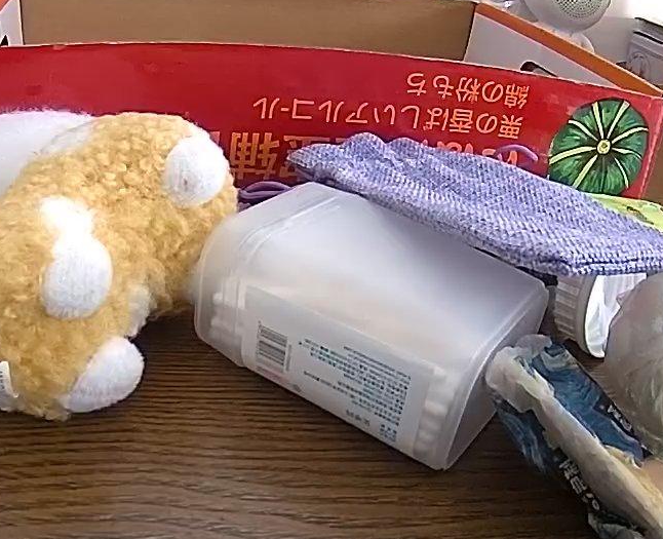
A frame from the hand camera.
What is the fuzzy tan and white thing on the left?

A plush toy

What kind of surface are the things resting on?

They are resting on a brown surface with a wood-grain look.

From this vantage point, how far off is the point at 389,422? Spell it out.

nineteen centimetres

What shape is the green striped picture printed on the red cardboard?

Roughly round

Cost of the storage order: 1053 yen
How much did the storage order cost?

1053 yen

